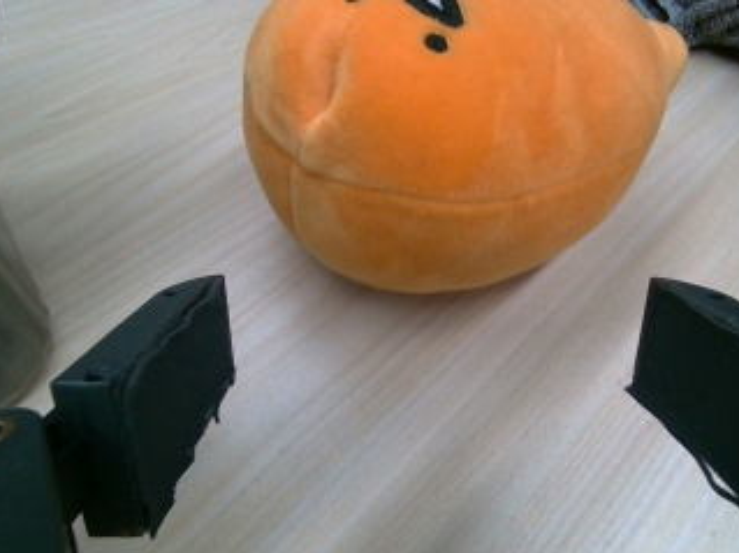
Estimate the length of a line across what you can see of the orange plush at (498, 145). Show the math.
Actual size ≈ 12.3 cm
Edges: (249, 145), (649, 145)
Apparent size = 649 − 249 = 400 px
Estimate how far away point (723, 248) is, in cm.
20.6
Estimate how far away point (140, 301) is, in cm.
18.2
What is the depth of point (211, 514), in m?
0.14
